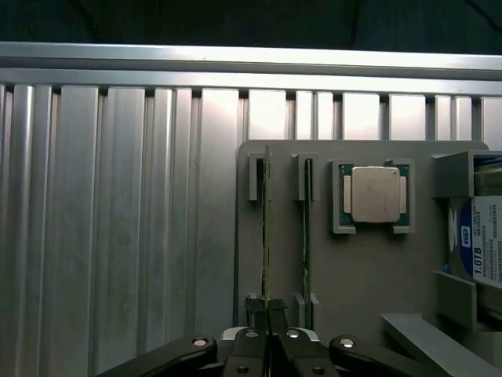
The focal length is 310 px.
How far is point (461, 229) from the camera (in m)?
0.229
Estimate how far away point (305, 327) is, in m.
0.231
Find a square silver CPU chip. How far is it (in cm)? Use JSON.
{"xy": [375, 190], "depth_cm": 23.6}
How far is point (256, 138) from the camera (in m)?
0.259
